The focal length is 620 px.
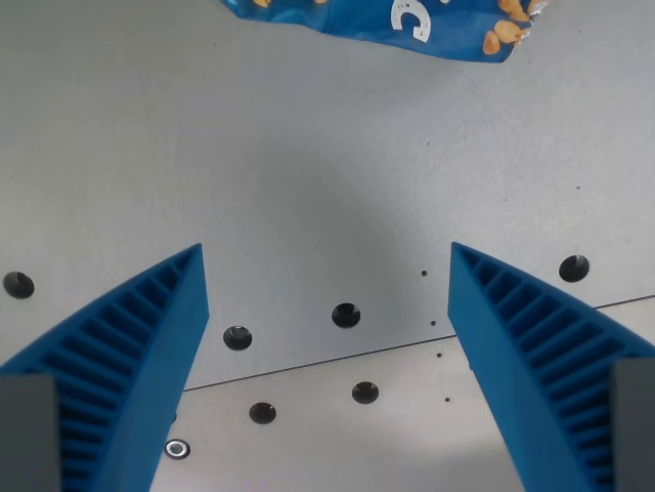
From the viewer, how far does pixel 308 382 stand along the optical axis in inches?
16.03

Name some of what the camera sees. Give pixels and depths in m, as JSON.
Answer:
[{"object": "grey desk", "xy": [307, 164], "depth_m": 0.344}, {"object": "blue bag", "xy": [383, 23], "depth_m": 0.297}]

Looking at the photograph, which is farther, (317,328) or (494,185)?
(317,328)

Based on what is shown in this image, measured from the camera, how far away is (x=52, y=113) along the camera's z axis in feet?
1.08

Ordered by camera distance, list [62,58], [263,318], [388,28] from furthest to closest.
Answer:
[263,318]
[62,58]
[388,28]

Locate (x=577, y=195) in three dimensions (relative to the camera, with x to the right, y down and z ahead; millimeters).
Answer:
(141, -33, 355)

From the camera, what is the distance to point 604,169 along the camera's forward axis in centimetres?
34.8

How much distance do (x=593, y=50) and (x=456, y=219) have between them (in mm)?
112

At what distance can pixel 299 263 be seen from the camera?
37.0cm

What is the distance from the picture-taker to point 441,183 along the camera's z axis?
1.149 ft

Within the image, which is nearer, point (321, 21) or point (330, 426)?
point (321, 21)

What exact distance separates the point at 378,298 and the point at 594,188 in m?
0.14

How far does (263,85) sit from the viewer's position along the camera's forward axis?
0.33 m

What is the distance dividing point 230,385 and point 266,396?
25 millimetres

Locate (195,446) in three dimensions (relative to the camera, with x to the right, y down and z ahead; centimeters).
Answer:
(-9.3, 13.4, 42.9)

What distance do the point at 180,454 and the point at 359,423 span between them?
12.6 centimetres

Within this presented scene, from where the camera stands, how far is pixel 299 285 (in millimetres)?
376

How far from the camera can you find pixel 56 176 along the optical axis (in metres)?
0.34
